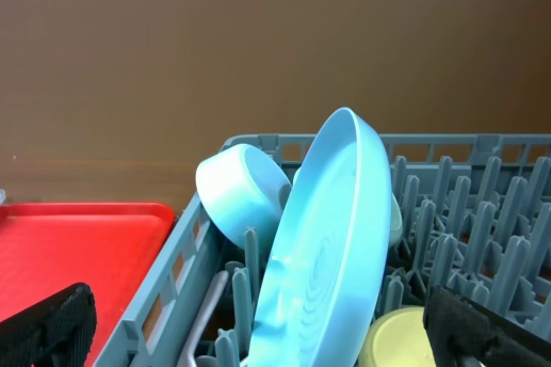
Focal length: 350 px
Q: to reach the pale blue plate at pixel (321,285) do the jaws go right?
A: yes
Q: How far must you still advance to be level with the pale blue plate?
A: about 0.106m
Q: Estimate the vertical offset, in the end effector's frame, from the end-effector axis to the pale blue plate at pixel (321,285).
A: down 0.091m
